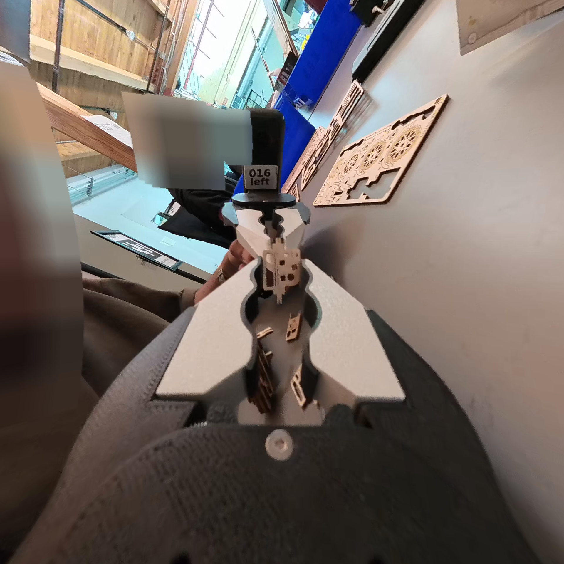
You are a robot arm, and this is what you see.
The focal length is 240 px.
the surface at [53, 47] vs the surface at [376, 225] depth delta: 250.6 cm.
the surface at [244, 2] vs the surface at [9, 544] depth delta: 423.6 cm.
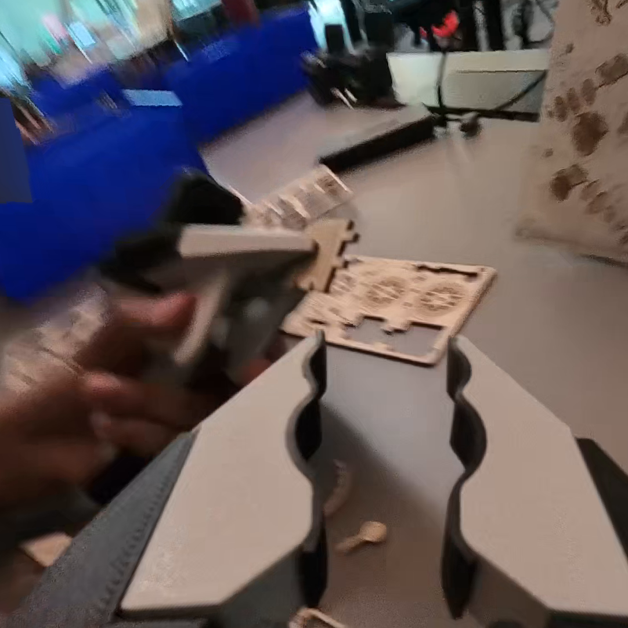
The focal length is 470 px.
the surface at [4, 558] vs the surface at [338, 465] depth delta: 5.0 cm.
